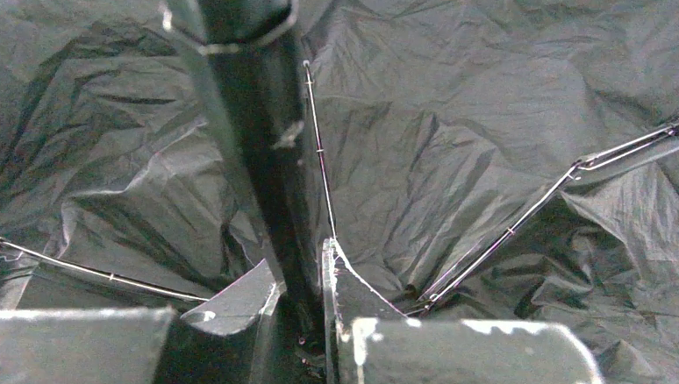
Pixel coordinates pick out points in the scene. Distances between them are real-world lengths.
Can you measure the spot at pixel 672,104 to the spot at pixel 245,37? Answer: 49.8 cm
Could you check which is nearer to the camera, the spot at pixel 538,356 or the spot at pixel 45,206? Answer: the spot at pixel 538,356
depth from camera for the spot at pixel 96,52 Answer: 39.0 cm
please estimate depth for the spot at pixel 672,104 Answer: 39.3 cm
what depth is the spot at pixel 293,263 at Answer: 7.4 cm
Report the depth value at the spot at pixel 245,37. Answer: 4.1 cm
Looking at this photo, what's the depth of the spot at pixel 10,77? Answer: 35.1 cm
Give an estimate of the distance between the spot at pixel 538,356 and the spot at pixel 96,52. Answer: 47.7 cm
